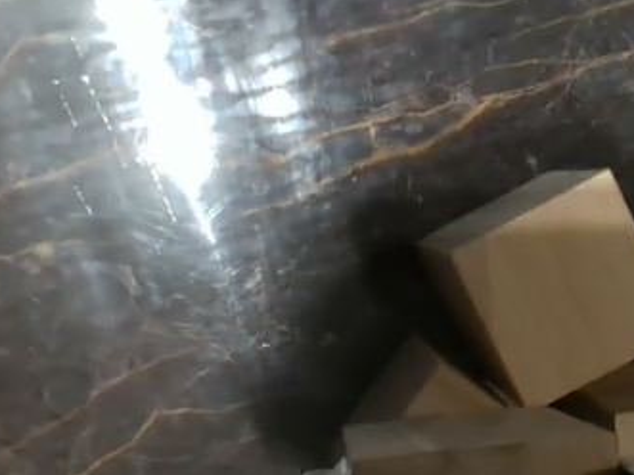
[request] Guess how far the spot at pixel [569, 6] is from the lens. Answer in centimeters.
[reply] Estimated at 33.0 cm.
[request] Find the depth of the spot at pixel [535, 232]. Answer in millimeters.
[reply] I'd say 278 mm.
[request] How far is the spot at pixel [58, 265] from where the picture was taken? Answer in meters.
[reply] The spot at pixel [58, 265] sits about 0.326 m away.
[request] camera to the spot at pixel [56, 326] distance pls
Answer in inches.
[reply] Somewhere near 12.9 in.
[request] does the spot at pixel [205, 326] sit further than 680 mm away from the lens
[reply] no
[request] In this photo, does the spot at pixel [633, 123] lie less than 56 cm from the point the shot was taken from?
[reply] yes
